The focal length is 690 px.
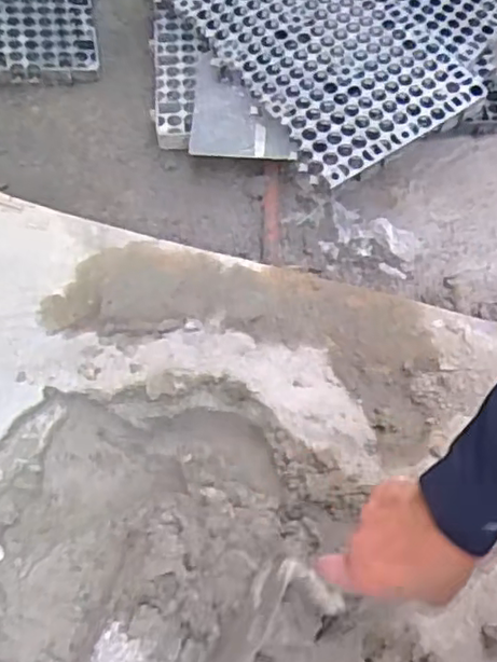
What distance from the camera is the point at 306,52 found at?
93.9 centimetres

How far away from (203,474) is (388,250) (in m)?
0.384

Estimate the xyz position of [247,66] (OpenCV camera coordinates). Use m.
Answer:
(-0.001, -0.362, 0.930)

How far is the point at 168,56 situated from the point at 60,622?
75.7 centimetres

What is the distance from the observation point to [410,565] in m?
0.519

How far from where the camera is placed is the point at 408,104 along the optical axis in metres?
0.896

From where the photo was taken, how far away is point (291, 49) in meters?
0.940

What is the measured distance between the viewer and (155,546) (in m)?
0.638

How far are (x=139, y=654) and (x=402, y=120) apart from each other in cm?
68.2

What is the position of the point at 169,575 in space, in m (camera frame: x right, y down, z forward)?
(-0.070, 0.221, 0.649)

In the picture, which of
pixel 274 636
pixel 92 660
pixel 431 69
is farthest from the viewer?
pixel 431 69

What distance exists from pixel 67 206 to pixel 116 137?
0.133 meters

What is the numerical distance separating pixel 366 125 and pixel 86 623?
2.146 ft

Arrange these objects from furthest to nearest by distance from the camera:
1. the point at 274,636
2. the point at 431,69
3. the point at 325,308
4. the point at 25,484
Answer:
the point at 431,69
the point at 325,308
the point at 25,484
the point at 274,636

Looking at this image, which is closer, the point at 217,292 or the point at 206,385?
the point at 206,385

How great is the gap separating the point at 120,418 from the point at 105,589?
0.170 metres

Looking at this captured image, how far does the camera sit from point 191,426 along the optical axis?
2.473ft

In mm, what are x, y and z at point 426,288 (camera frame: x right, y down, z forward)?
(224, -54, 857)

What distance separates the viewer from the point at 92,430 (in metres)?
0.756

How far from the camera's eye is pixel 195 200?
3.139 ft

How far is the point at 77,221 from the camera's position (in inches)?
35.26

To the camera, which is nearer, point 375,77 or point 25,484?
point 25,484
